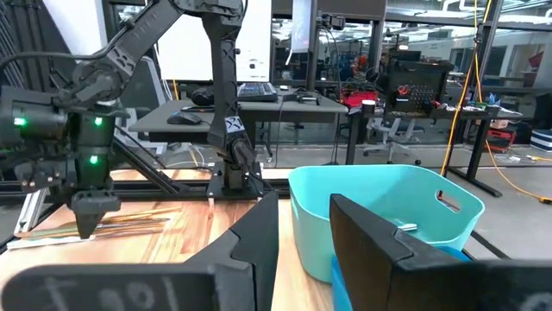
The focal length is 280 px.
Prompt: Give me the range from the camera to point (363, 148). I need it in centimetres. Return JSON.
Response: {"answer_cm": 350.2}

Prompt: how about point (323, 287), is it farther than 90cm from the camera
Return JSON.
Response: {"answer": false}

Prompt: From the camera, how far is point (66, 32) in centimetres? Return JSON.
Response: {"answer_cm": 274.7}

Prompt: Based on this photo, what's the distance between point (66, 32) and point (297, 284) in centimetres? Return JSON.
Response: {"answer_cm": 348.4}

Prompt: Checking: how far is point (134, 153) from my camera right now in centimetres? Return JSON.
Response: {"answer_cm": 58.3}

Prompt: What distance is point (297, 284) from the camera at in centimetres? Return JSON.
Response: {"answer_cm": 40.2}

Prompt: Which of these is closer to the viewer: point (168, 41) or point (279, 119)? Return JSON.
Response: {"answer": "point (279, 119)"}

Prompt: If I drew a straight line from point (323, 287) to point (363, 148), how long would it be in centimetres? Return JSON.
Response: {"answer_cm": 326.3}

